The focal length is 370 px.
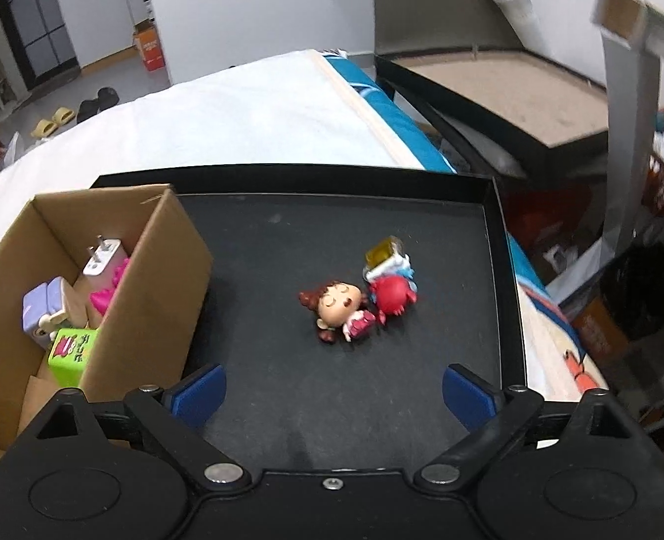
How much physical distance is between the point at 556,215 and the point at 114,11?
2766mm

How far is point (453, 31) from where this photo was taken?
2.066 feet

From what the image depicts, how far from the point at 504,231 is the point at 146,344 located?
258mm

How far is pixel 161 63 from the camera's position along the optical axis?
1764 millimetres

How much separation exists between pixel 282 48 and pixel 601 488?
1.70 metres

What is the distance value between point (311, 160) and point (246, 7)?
1281 millimetres

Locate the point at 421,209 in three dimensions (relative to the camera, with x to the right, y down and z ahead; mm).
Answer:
(80, -54, 320)

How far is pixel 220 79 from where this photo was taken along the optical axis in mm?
537

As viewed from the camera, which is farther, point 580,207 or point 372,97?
point 580,207

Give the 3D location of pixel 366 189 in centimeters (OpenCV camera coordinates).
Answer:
(3.1, -7.3, 32.7)

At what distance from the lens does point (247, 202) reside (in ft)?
1.12

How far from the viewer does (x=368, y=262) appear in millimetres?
276

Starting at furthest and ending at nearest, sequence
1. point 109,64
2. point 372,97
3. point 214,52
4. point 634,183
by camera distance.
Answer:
1. point 109,64
2. point 214,52
3. point 372,97
4. point 634,183

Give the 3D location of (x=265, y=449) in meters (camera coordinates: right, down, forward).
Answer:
(-0.043, 0.113, 0.211)

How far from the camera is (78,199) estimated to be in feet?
0.74

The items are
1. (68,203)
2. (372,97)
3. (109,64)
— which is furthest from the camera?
(109,64)

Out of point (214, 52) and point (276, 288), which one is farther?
point (214, 52)

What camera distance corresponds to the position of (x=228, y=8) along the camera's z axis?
1162mm

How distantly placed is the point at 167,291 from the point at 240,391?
0.275 feet

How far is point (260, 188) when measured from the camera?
0.34 meters

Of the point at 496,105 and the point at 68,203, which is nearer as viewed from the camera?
the point at 68,203

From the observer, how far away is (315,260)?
29.5 cm

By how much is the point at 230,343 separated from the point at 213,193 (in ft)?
0.55
